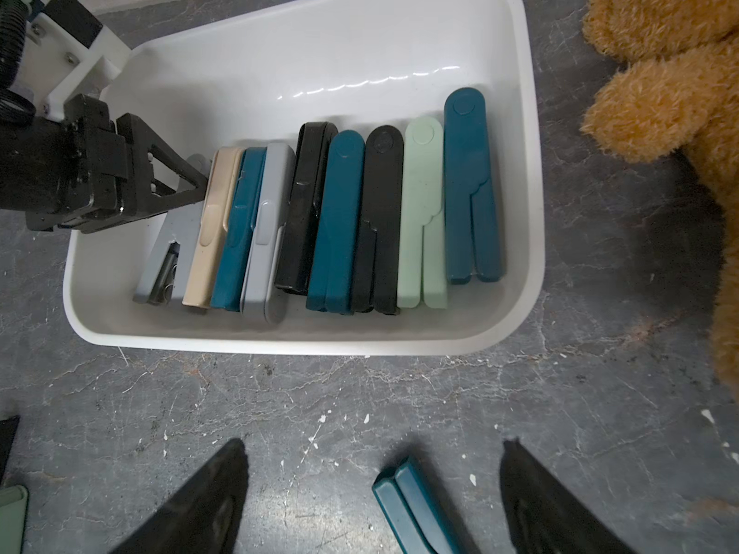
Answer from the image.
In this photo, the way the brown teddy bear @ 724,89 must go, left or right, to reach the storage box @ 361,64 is left.
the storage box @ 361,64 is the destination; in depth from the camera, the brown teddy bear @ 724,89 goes farther
